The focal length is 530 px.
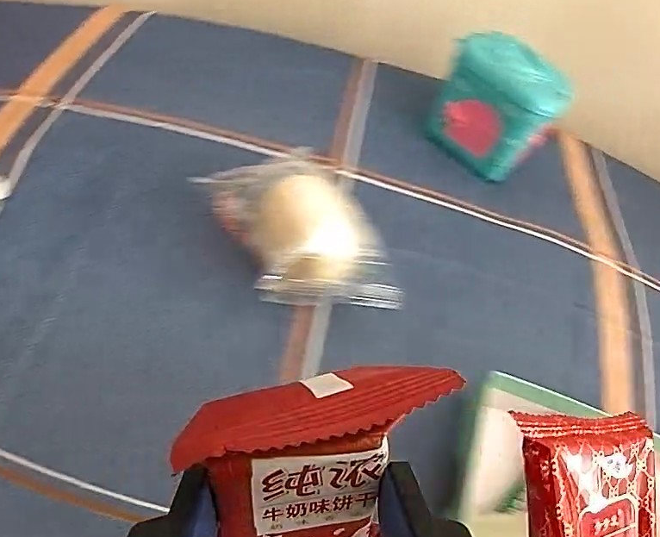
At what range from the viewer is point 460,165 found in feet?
1.253

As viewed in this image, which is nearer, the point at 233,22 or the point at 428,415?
the point at 428,415

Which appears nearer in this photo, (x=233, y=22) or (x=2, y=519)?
(x=2, y=519)

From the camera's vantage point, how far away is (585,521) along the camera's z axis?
4.27 inches

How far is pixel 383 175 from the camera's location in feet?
1.147

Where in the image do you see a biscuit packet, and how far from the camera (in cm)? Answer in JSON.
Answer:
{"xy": [300, 483], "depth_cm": 9.8}

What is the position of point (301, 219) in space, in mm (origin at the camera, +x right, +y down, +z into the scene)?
(-13, -23, 251)

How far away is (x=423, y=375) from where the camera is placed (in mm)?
113

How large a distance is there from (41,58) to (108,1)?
127 mm

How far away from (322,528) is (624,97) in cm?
51.8

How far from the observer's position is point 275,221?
0.844ft

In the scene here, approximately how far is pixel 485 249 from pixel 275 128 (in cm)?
16.0

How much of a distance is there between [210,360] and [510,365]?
168 mm

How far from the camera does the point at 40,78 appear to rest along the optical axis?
1.097 feet

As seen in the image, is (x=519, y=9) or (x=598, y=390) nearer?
(x=598, y=390)

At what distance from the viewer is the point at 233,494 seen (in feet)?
0.314

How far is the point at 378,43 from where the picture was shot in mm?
464

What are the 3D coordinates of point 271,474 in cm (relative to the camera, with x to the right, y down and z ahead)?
(-1.1, 3.9, 9.5)
